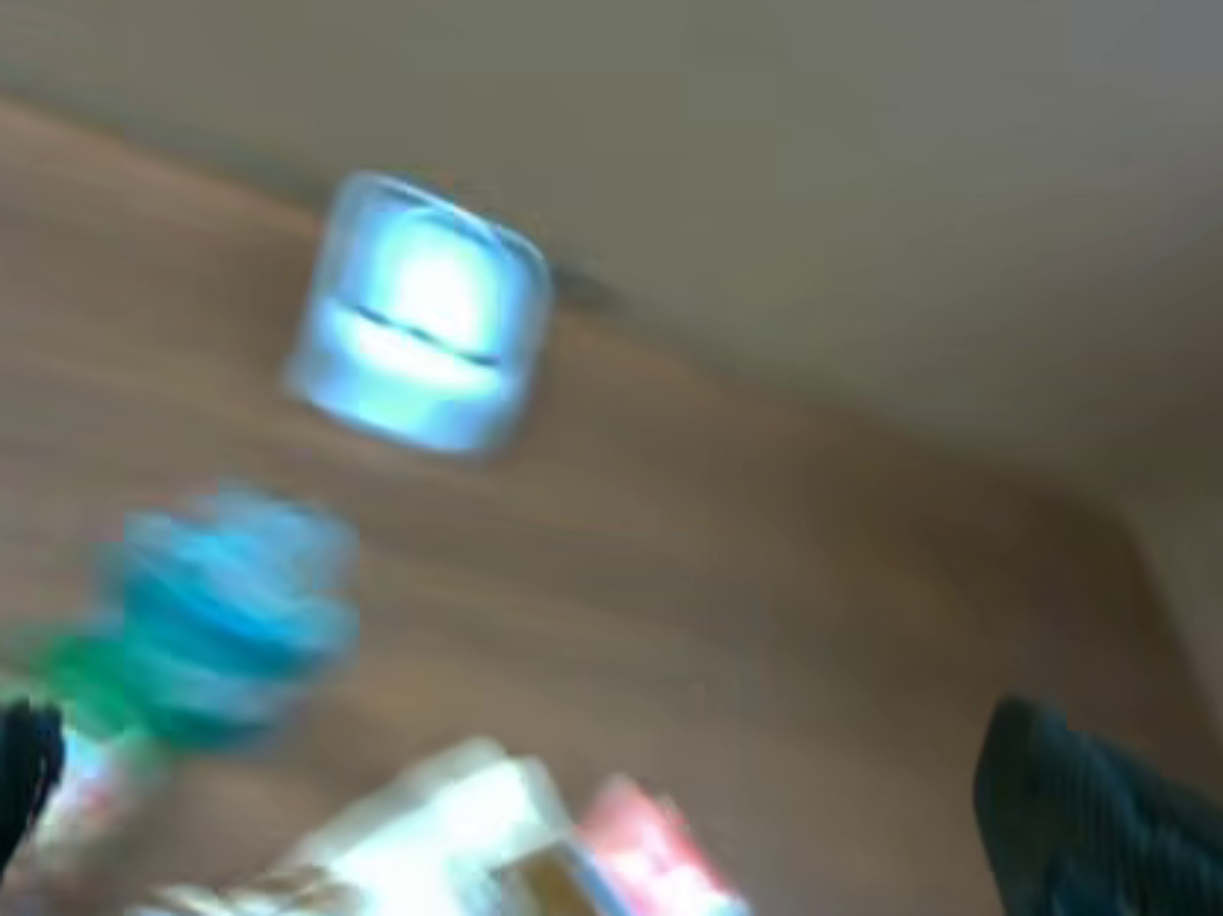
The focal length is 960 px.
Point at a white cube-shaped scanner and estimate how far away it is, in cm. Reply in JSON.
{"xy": [431, 284], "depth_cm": 55.1}
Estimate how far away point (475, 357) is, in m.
0.552
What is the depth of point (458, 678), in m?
0.509
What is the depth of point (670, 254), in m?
0.678
